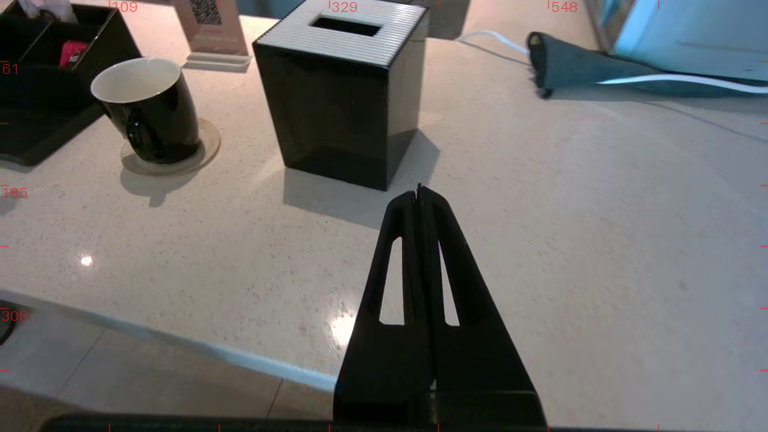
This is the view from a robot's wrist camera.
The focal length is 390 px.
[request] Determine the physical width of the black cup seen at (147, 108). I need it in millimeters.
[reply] 84 mm
